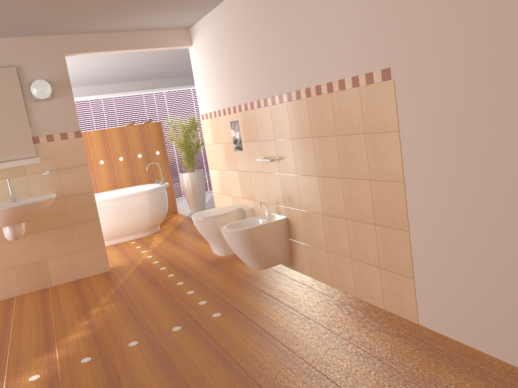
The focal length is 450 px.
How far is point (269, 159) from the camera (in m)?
3.576
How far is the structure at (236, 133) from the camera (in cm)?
411.7
